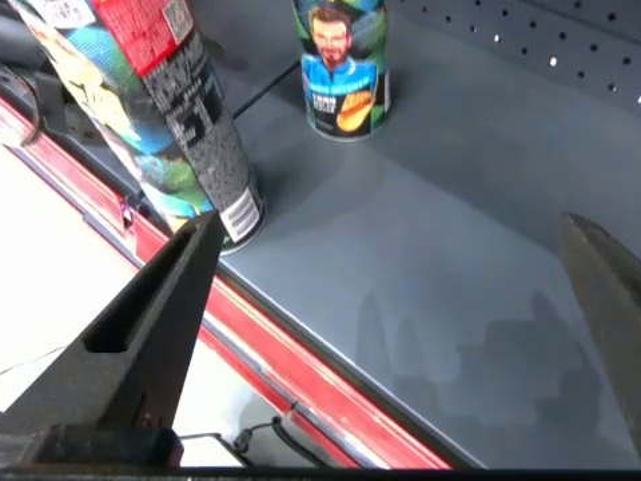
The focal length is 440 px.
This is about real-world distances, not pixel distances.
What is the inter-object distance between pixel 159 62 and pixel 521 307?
0.228 m

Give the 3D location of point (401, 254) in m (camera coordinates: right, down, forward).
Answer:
(0.053, 0.010, 0.283)

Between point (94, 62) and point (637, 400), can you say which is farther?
point (94, 62)

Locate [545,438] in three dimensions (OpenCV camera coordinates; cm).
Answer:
(11.7, 10.3, 22.0)

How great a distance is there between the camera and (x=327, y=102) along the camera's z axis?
306 mm

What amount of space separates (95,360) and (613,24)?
0.365 metres

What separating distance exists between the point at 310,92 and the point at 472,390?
220 mm

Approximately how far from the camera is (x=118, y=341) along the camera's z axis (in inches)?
3.44

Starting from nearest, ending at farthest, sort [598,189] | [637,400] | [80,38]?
[637,400] < [80,38] < [598,189]

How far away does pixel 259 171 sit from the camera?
33.0cm

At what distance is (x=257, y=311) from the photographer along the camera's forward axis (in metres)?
0.274

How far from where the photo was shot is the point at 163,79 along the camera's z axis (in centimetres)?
18.3

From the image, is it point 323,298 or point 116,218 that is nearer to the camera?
point 323,298

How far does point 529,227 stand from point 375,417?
0.157 metres

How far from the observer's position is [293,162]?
13.03 inches

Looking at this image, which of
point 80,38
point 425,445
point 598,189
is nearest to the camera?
point 80,38

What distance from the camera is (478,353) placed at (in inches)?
9.69

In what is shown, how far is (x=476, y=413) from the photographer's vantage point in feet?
0.755

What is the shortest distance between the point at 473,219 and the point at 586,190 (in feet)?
0.276

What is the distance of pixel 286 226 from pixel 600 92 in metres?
0.266

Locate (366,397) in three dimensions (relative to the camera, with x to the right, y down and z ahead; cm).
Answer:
(2.6, 8.7, 24.2)

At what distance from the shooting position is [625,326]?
8.8cm

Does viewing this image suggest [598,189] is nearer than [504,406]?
No
